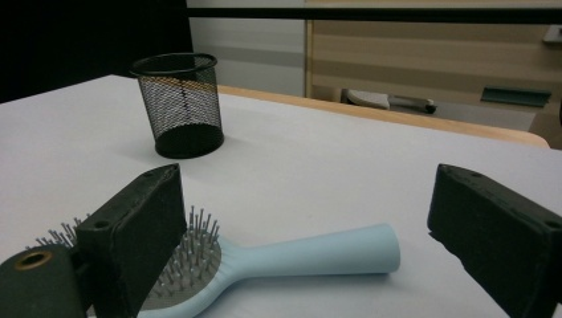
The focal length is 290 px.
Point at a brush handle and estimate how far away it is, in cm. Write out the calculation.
Position in the image: (359, 251)
Edge pixels: (236, 256), (398, 247)
Size in pixels = sqrt((398 - 236)**2 + (256 - 247)**2) = 162 px
Real size ~ 10.1 cm
Distance = focal length * real size / size in pixels = 290 * 10.1 / 162 = 18.1 cm
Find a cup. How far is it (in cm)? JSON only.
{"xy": [176, 76], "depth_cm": 27.6}
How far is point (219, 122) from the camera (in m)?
0.339
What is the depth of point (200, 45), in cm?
174.2
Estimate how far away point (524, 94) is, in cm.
113.6
